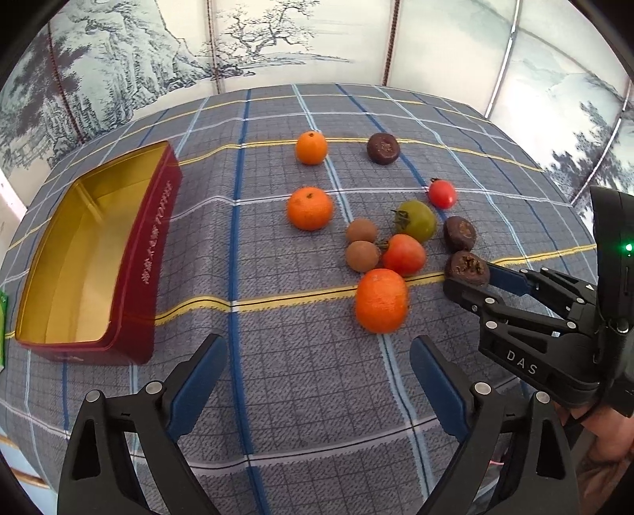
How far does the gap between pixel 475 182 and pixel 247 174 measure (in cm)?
30.1

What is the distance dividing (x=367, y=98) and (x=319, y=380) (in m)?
0.52

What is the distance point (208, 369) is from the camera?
0.09 metres

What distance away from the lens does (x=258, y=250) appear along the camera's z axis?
0.640ft

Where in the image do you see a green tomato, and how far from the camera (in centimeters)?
[417, 220], 18.2 centimeters

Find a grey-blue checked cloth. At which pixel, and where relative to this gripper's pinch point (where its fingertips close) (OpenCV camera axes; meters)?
[277, 396], offset (-0.025, 0.047, 0.007)

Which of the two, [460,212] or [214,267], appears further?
[460,212]

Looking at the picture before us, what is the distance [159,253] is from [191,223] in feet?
0.14

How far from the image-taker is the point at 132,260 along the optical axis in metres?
0.14

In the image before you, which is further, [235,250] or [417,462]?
[235,250]

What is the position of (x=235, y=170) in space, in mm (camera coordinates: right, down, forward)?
(-95, -112, 253)

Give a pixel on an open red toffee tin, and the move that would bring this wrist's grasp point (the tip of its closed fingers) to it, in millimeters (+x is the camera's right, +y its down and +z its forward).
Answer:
[142,253], offset (-135, -46, 22)

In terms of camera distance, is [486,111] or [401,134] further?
[486,111]

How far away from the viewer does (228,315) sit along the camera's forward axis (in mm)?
164

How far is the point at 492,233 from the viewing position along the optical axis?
0.22 m

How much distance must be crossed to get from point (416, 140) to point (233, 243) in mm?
311

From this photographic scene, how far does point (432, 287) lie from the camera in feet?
0.60

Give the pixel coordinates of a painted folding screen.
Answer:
[277,40]

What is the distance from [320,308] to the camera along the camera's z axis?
0.17 meters

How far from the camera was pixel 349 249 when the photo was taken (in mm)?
179

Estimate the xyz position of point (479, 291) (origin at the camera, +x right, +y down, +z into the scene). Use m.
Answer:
(0.112, 0.016, 0.142)
